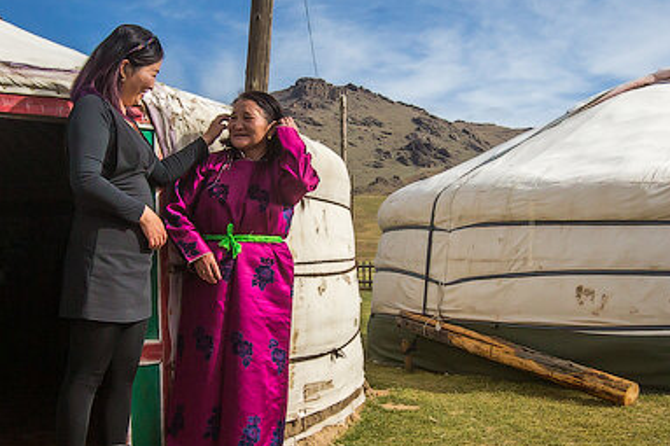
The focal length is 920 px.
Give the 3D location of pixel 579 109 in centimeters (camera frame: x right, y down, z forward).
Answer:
(216, -100, 818)

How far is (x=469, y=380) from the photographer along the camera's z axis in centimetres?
647

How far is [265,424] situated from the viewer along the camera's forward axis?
10.5ft

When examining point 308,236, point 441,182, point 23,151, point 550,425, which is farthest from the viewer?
point 441,182

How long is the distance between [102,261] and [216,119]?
0.79m

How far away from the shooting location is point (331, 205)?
175 inches

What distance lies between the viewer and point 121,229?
2699 millimetres

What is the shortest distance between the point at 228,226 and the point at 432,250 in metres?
4.28

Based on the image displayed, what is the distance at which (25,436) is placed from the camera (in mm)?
4078

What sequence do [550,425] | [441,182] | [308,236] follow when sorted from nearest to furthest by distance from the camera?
[308,236]
[550,425]
[441,182]

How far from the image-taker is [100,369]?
267 centimetres

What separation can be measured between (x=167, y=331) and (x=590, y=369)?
329 centimetres

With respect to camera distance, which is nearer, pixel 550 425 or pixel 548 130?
pixel 550 425

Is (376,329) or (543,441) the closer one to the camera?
(543,441)

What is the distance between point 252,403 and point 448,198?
4.17m

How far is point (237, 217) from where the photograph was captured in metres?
3.25

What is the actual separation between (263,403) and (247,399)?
0.06 metres

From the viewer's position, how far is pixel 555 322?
6334 millimetres

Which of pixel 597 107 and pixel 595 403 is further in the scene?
pixel 597 107

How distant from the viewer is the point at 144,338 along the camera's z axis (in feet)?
9.65

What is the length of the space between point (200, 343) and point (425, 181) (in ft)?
16.1

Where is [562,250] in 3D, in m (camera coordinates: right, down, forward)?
(1.55, 0.20, 6.29)

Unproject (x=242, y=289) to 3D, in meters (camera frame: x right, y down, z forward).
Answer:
(-0.32, 0.23, 3.20)
